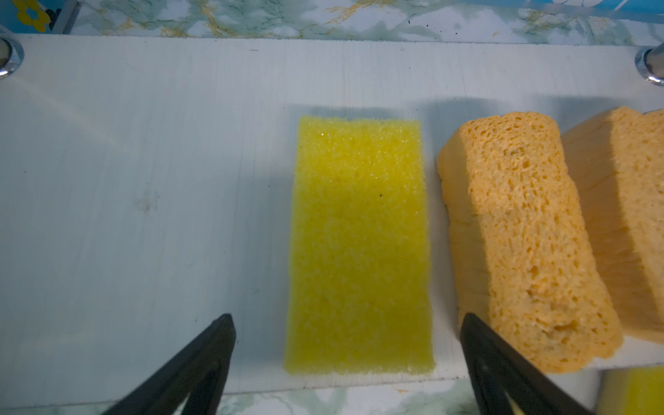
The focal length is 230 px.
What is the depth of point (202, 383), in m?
0.080
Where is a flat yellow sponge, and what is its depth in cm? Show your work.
Pixel: (359, 243)
Edges: (289, 244), (430, 247)
Span in pixels = √((430 − 289)² + (247 − 244)²) = 141 px
Real span ≈ 6.8 cm
Depth = focal length × real span / span in pixels = 230 × 6.8 / 141 = 11.1 cm
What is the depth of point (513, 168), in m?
0.114
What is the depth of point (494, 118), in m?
0.119
